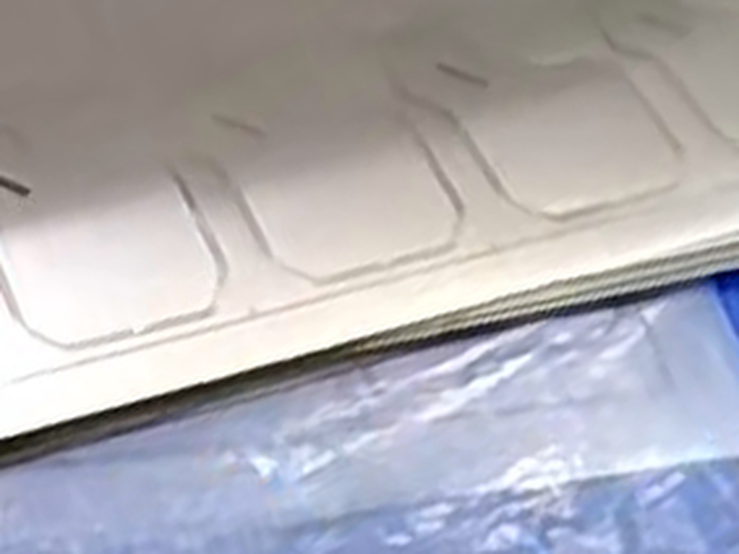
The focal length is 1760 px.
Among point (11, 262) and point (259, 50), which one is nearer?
point (11, 262)

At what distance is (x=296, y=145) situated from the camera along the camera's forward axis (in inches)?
17.39

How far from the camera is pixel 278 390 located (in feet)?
1.32

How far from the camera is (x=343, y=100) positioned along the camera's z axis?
0.45 metres

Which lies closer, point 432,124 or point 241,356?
point 241,356

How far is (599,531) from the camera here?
39.8 cm

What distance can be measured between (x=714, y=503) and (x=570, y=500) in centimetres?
3.3

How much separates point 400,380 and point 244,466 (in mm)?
45

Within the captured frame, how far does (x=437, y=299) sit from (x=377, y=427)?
0.04m

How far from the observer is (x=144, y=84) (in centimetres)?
44.1

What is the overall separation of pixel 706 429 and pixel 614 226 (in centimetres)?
5.8

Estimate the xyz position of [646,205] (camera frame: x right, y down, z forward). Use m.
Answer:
(0.067, -0.018, 0.458)

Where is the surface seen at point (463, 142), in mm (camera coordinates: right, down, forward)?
(23, -34, 457)

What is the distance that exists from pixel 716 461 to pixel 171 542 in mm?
127

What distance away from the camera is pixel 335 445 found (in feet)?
1.30

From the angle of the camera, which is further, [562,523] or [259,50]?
[259,50]

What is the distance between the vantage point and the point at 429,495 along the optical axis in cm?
39.2

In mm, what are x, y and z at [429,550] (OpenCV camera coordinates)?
(12, 58, 385)

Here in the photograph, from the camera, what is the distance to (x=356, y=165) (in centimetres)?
44.2

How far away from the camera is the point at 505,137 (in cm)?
46.2

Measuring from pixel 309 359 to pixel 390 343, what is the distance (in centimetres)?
2.0
